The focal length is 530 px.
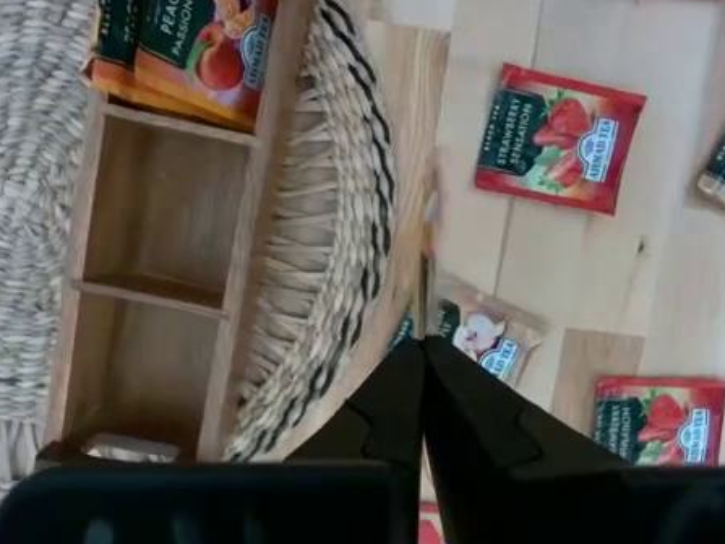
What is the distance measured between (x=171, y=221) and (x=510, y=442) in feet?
0.794

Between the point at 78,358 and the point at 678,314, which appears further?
the point at 678,314

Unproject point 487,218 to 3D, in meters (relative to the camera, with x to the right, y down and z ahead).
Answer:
(0.067, -0.029, 0.282)

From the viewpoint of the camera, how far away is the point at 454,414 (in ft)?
0.247

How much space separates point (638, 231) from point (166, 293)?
24.6 cm

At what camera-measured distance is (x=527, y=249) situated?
0.933 feet

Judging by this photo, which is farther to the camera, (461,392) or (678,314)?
(678,314)

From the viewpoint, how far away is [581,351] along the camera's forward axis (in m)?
0.292

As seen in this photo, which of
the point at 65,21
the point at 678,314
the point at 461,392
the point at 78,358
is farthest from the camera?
the point at 678,314

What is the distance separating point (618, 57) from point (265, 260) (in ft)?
0.701

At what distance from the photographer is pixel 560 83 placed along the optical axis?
0.269 metres

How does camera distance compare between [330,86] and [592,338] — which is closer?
[330,86]

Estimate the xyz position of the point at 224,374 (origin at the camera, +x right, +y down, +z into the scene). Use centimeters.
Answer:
(-6.2, 4.6, 23.8)

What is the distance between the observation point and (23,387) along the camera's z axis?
293 mm

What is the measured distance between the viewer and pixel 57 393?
0.791 feet

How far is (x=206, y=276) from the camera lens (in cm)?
27.2

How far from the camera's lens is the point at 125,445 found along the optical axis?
0.256 m

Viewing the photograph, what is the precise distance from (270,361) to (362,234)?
0.283 feet

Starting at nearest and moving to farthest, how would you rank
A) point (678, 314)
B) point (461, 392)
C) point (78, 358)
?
point (461, 392) → point (78, 358) → point (678, 314)

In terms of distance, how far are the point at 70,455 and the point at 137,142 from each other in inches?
5.71

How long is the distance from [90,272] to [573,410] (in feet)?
0.861

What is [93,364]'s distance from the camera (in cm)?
25.7

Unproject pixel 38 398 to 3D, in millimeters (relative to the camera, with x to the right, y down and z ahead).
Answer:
(-180, 70, 294)
